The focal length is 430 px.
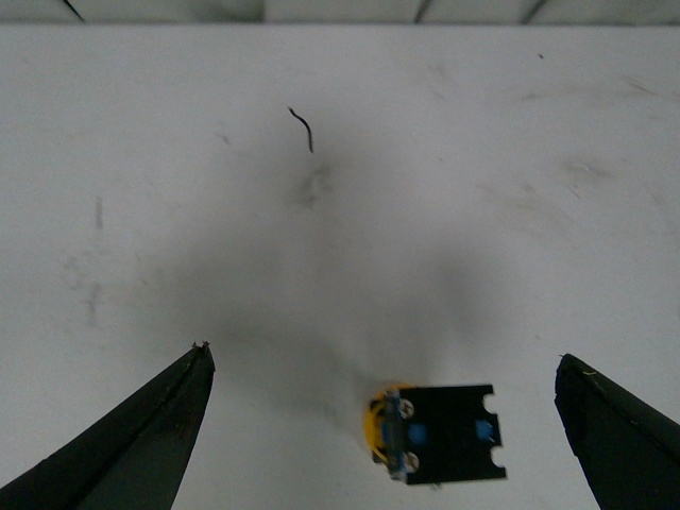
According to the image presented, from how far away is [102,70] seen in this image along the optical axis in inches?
10.44

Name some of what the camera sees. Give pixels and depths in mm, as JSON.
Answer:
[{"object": "button", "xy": [419, 434], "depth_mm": 134}]

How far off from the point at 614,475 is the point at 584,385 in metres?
0.02

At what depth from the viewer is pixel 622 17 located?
0.31 metres

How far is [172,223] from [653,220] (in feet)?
0.96

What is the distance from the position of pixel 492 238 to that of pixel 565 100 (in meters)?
0.13

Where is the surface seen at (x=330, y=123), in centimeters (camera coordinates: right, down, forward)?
(-0.6, -8.6, 26.6)

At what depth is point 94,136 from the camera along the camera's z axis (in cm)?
24.8

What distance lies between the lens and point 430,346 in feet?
0.72

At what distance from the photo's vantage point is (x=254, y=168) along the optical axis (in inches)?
9.82

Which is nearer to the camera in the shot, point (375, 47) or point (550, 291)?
point (550, 291)

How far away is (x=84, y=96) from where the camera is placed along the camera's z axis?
0.844 ft

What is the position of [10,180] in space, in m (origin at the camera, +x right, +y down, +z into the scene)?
(-0.184, -0.045, 0.233)

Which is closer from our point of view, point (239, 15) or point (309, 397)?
point (309, 397)

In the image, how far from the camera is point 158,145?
24.9cm

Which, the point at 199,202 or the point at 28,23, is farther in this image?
the point at 28,23

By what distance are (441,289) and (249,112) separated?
0.523 ft

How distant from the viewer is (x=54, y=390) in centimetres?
19.7
